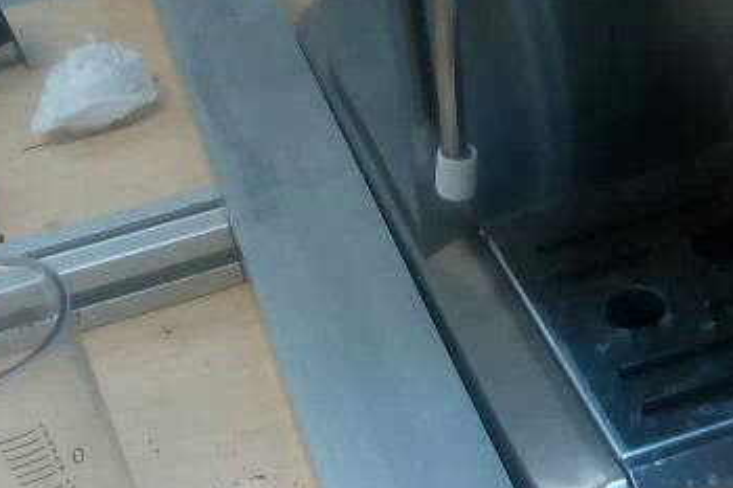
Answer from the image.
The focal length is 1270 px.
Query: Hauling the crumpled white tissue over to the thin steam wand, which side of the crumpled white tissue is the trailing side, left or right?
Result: left
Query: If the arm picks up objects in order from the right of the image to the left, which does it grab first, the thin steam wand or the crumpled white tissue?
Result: the thin steam wand
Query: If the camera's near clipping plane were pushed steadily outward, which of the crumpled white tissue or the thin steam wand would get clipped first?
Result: the thin steam wand
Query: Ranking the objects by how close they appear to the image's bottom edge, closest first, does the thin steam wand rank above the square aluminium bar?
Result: no
